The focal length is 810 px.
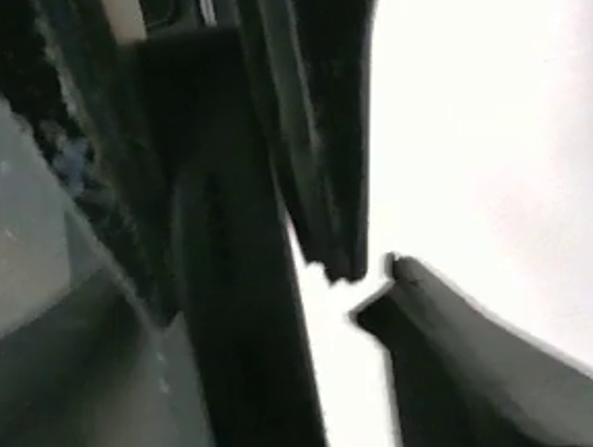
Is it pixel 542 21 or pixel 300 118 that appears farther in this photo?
pixel 542 21

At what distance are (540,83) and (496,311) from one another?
0.365 feet

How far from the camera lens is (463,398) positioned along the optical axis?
9.9cm

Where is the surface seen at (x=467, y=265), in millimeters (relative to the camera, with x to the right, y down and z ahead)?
(84, 20, 399)

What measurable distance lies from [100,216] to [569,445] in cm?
5.0

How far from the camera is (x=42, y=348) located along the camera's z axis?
96 millimetres

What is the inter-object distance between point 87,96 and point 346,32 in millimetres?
25

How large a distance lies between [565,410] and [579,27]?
340mm

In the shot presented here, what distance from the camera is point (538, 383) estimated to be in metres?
0.088

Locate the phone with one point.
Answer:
(248, 419)

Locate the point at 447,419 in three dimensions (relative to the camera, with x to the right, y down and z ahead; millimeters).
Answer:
(20, 26, 108)

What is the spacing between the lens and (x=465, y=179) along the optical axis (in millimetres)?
403

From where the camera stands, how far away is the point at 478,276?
0.396 metres

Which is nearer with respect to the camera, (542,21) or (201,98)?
(201,98)

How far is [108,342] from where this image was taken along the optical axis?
124 mm

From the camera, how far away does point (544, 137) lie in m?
0.386

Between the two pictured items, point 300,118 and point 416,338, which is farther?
point 416,338

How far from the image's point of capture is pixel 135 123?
0.081 m
